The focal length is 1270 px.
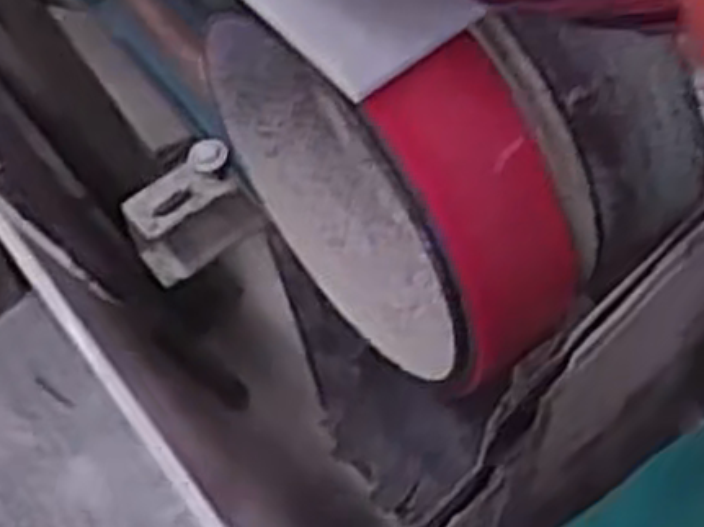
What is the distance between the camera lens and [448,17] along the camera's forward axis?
644mm

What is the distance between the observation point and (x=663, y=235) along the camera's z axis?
0.778 meters

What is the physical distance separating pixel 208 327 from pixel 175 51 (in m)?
0.398

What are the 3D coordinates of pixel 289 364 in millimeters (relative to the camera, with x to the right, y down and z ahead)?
(-71, 116, 1446)

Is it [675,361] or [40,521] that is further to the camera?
[40,521]

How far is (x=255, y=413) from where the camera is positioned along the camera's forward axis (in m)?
1.400

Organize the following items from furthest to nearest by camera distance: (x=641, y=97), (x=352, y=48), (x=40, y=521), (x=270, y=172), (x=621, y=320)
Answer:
(x=40, y=521) > (x=270, y=172) > (x=621, y=320) > (x=641, y=97) > (x=352, y=48)

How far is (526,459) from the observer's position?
0.799 metres

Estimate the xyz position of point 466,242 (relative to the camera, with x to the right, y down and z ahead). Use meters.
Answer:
(0.062, -0.012, 0.688)

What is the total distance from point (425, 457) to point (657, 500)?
1.922 ft

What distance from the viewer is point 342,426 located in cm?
107.4

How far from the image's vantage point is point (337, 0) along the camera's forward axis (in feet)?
2.018

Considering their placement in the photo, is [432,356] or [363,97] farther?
[432,356]

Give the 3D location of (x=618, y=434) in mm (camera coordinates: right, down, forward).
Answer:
(200, 129, 969)

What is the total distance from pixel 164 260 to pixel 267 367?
16.80 inches

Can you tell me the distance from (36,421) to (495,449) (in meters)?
0.738

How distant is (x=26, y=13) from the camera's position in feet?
3.776

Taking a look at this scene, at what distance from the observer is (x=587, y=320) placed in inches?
29.54

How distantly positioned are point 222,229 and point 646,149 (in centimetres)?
41.6

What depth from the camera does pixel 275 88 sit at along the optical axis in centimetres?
87.8

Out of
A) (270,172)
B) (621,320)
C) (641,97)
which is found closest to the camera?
(641,97)

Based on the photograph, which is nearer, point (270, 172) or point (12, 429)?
point (270, 172)

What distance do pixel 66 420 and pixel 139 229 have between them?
475 mm
